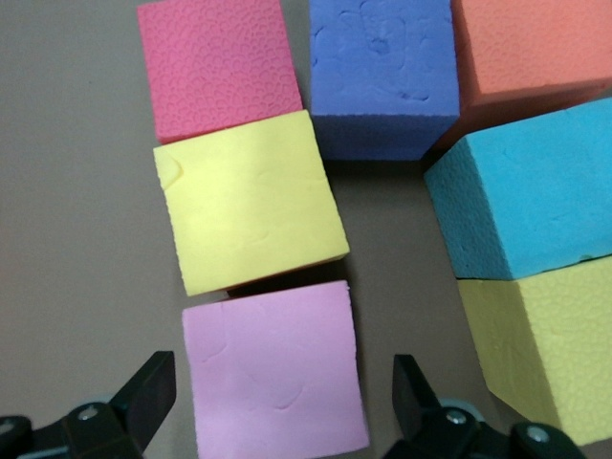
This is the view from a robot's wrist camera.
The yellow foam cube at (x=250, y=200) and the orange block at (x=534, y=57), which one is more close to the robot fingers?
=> the yellow foam cube
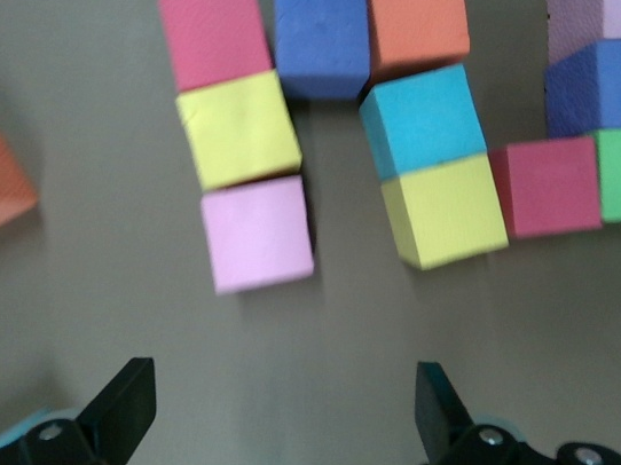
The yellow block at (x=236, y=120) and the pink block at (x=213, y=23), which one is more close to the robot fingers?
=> the yellow block
